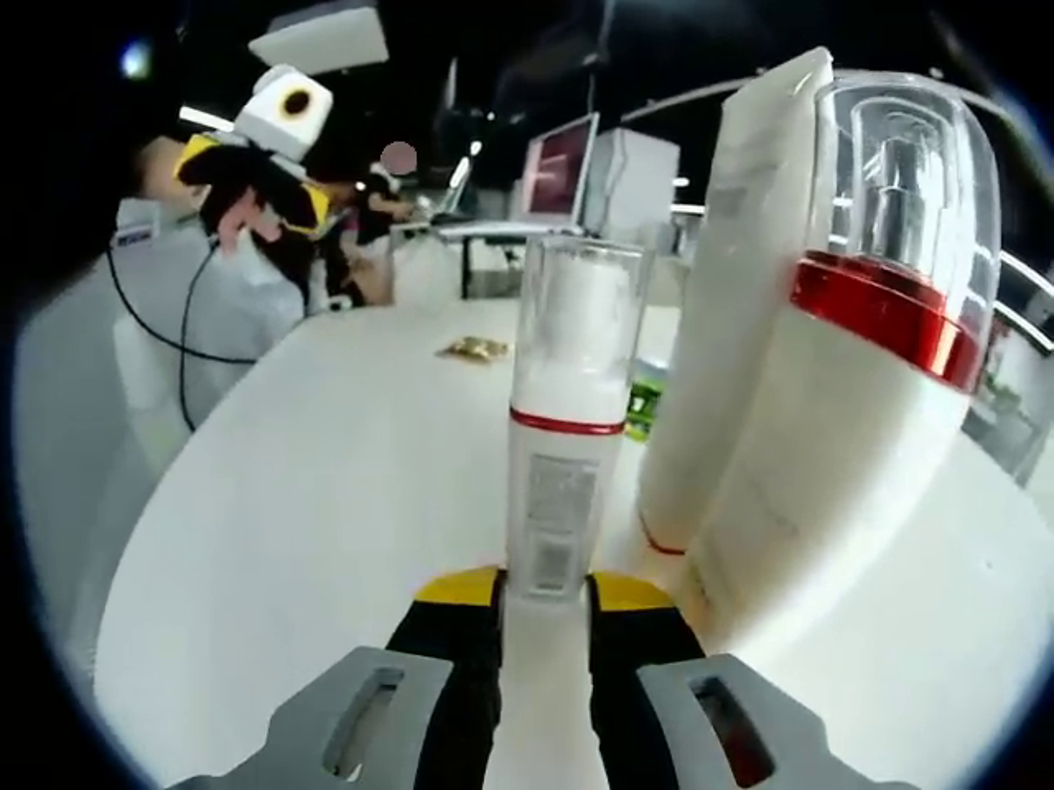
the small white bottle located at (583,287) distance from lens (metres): 0.07
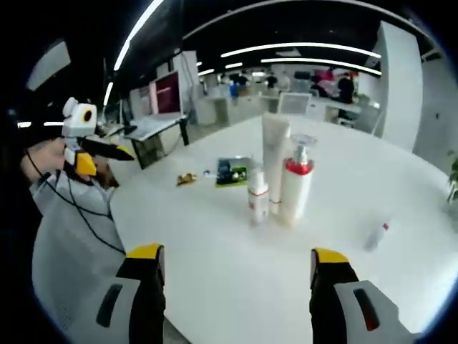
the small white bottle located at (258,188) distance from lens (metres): 0.23
